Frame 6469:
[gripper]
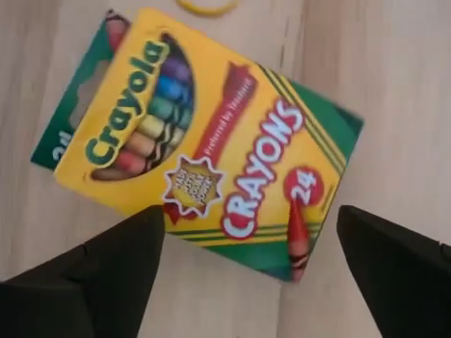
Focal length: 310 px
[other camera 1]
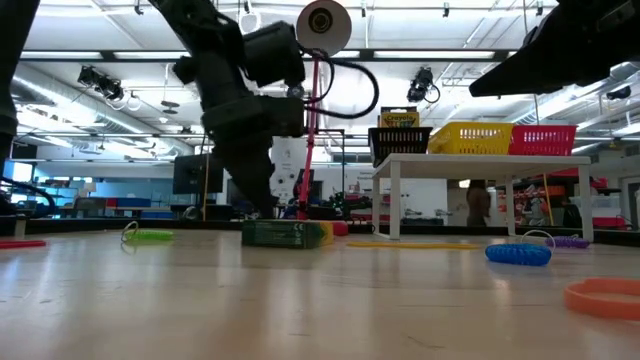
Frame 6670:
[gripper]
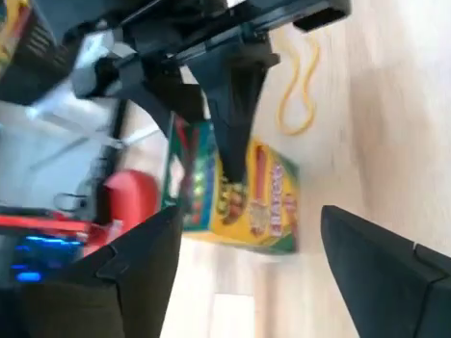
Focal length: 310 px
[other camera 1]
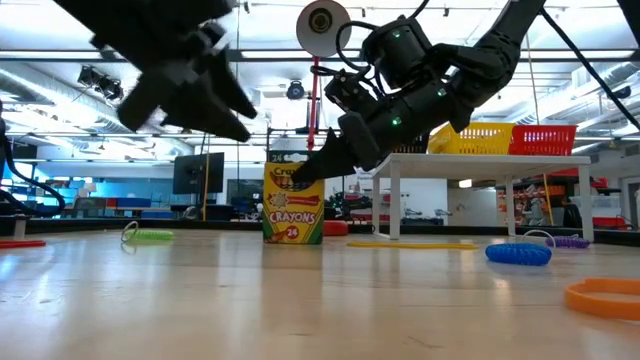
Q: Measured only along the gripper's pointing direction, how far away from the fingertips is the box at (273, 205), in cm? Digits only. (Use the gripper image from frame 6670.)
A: 9.6
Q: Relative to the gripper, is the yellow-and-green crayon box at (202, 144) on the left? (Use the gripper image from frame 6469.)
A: Yes.
